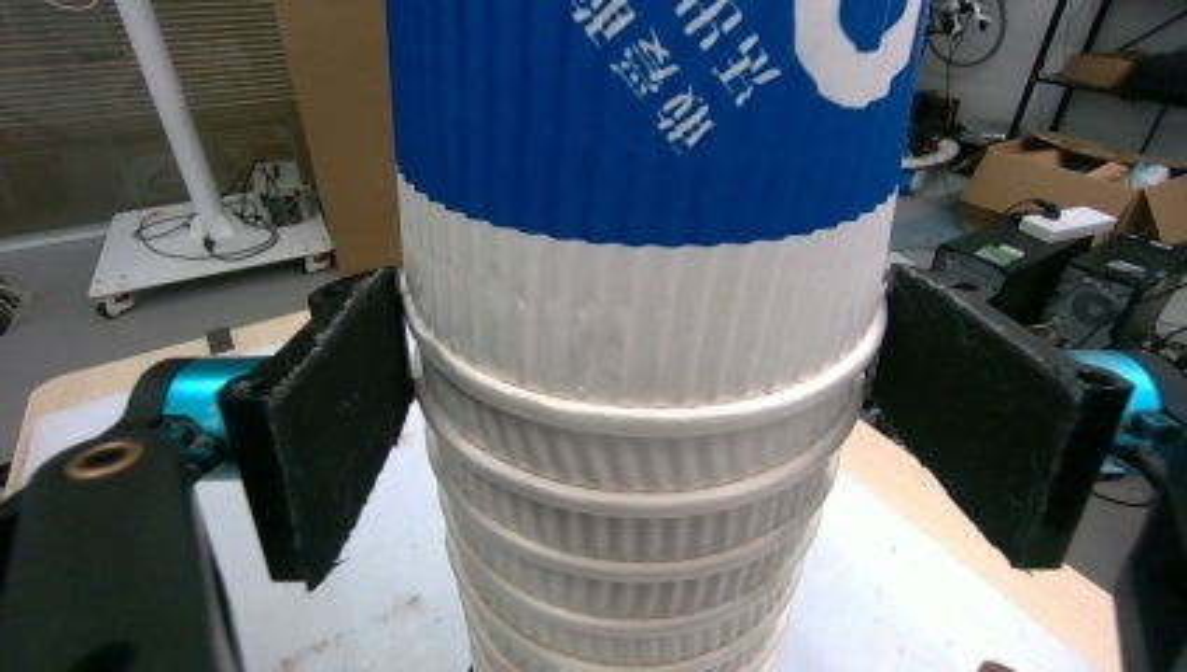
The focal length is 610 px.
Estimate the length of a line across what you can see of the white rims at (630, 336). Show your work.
Real size ≈ 6.4 cm
Endpoints: (410, 336), (883, 336)
Apparent size = 883 − 410 = 473 px
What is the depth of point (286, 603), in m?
0.348
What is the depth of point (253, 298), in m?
1.767
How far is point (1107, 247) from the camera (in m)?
1.503
